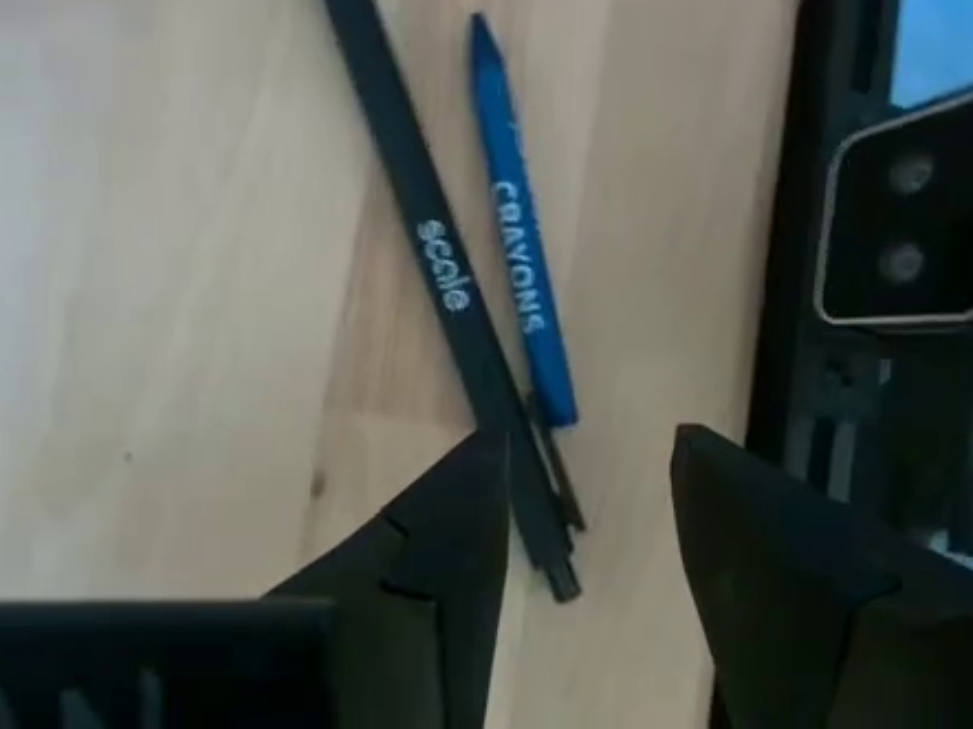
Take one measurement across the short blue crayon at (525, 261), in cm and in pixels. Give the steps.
Actual size ≈ 8.8 cm
Endpoints: (474, 16), (560, 426)
Size in the image = √((560 − 474)² + (426 − 16)²) = 419 px
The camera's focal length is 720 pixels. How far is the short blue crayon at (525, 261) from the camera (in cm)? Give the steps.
Distance from the camera = focal length × actual size ÷ size in the image = 720 × 8.8 ÷ 419 = 15.1 cm
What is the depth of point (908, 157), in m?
0.14
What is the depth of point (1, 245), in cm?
12.6
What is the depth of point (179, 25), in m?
0.14
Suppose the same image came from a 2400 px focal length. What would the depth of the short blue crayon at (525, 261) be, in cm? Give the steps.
Distance from the camera = focal length × actual size ÷ size in the image = 2400 × 8.8 ÷ 419 = 50.4 cm
